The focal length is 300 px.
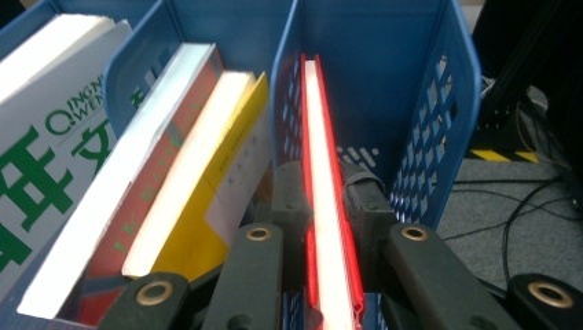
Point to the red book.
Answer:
(319, 138)

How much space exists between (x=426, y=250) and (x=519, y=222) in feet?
4.112

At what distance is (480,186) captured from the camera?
1127 millimetres

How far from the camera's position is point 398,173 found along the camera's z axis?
10.15 inches

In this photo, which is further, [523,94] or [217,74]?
[523,94]

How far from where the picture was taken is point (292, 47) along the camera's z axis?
0.155 m

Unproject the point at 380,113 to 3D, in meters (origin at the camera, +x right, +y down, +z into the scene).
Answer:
(0.069, -0.040, 0.232)

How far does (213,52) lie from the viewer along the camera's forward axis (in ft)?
0.643

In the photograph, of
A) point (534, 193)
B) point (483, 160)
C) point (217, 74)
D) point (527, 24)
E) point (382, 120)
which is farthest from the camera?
point (483, 160)

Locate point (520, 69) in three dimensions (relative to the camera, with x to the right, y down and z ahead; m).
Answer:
(0.813, -0.341, 1.052)

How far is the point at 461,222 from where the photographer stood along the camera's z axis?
1.053m

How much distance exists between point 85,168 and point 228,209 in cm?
9.9

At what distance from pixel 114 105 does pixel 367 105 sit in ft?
0.548

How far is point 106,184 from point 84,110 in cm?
8.0

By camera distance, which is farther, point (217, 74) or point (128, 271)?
point (217, 74)

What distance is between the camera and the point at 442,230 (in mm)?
1041

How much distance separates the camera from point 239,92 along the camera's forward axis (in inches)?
7.80

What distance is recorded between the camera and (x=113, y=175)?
0.138 meters
